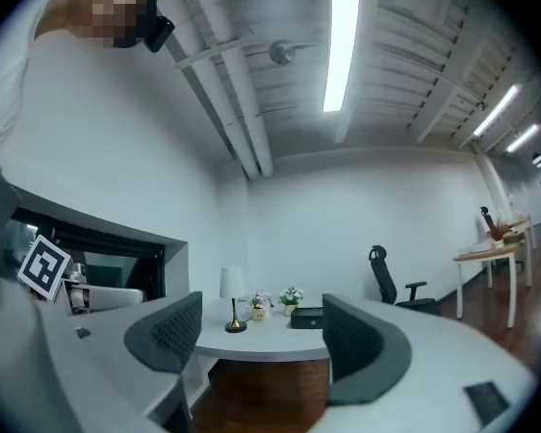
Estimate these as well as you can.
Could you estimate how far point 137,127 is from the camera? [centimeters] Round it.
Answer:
67 centimeters.
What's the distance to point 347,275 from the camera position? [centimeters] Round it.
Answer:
157 centimeters.
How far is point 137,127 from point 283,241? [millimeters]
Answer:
1822 millimeters.
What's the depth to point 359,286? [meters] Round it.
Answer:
1.50 meters.
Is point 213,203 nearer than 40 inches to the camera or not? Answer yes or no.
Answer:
No.
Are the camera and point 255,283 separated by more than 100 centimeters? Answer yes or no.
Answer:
Yes.
